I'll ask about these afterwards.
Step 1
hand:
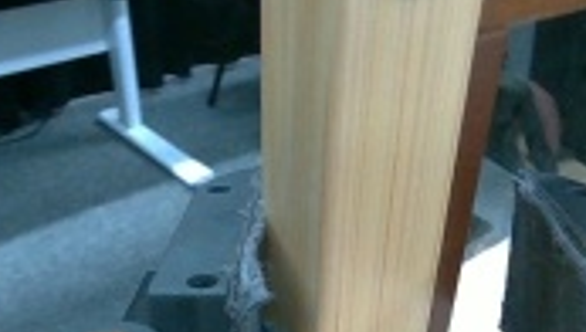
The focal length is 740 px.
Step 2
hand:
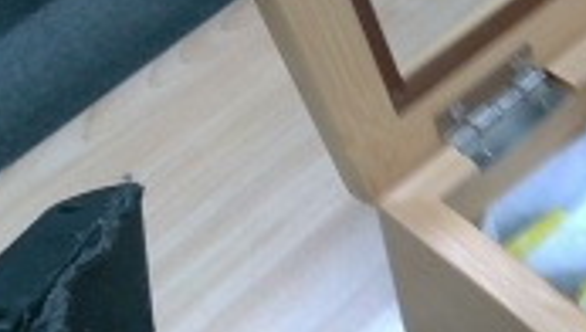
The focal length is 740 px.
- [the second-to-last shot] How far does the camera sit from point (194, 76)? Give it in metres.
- 2.45 m
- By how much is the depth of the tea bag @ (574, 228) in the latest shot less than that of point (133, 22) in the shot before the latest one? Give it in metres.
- 2.02 m
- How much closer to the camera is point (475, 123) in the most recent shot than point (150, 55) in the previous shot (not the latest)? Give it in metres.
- 2.10 m
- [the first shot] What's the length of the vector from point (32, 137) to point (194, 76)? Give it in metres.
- 0.57 m
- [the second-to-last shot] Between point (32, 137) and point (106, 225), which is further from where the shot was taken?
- Point (32, 137)
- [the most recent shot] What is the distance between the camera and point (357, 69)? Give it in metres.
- 0.18 m
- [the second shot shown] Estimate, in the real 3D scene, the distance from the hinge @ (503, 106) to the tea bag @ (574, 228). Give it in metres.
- 0.04 m
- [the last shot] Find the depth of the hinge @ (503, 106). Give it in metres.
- 0.21 m
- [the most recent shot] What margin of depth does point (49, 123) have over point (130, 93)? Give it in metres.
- 1.06 m
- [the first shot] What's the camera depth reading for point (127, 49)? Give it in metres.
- 2.00 m
